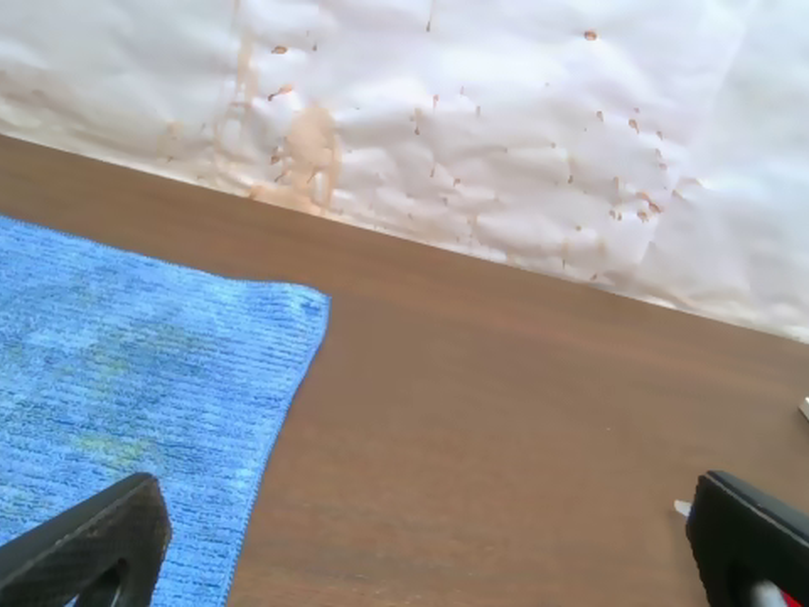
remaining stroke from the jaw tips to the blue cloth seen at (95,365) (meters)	0.192
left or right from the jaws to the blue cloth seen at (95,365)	left
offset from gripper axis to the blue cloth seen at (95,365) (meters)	0.205 to the left, then 0.104 down
